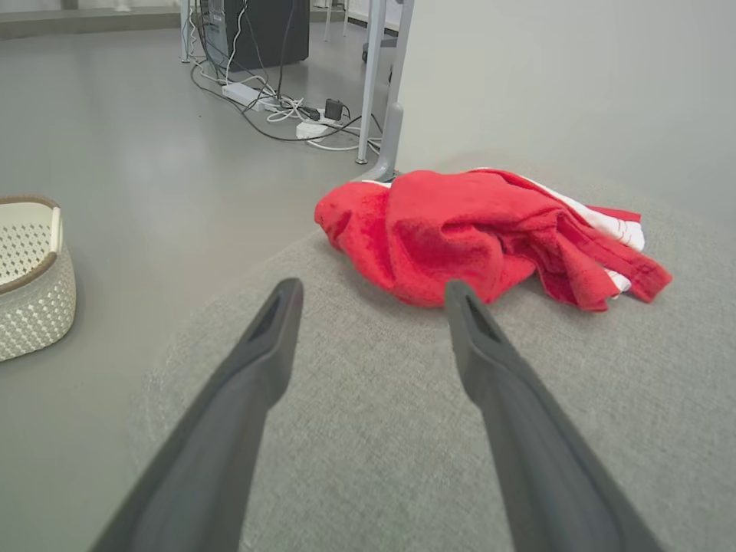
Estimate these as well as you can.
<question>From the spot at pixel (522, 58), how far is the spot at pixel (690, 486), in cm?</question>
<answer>Best guess: 76 cm.</answer>
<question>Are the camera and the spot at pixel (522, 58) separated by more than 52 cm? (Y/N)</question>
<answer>Y</answer>
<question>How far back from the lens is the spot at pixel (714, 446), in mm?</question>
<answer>The camera is 160 mm from the spot at pixel (714, 446).</answer>
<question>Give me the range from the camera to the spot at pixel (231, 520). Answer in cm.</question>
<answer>The camera is 6 cm from the spot at pixel (231, 520).</answer>
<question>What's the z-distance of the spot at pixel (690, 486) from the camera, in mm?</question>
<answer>Estimated at 148 mm.</answer>
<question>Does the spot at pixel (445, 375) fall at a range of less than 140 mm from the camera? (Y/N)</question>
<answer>N</answer>
